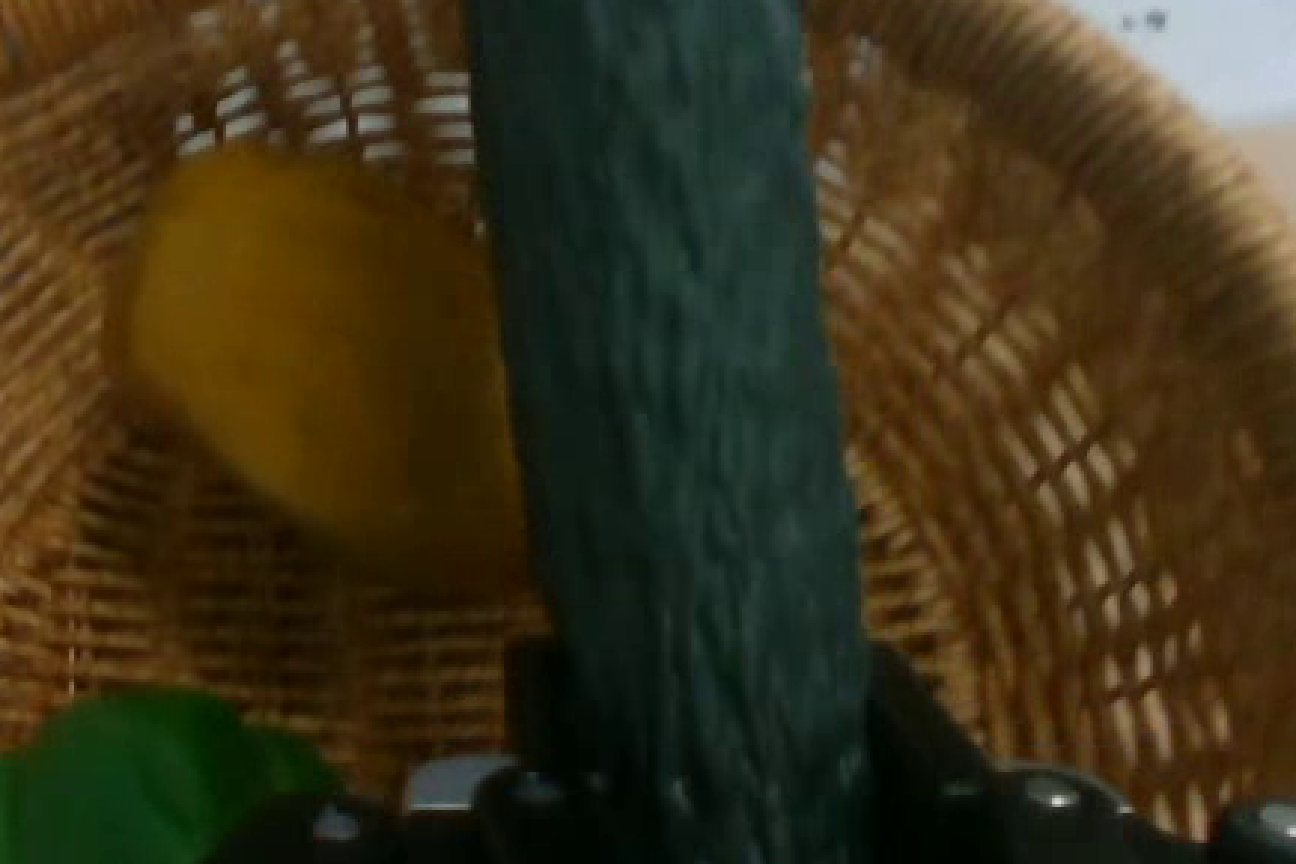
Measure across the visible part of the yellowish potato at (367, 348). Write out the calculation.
Actual size ≈ 5.0 cm
Edges: (262, 492), (462, 221)
Size in the image = √((462 - 262)² + (492 - 221)²) = 337 px
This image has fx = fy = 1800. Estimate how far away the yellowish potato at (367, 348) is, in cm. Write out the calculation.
Distance = focal length · actual size / size in the image = 1800 · 5.0 / 337 = 26.7 cm
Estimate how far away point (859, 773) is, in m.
0.149
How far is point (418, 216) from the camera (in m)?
0.264
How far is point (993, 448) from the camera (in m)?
0.265
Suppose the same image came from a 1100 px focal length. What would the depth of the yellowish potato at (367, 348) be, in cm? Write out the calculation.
Distance = focal length · actual size / size in the image = 1100 · 5.0 / 337 = 16.3 cm
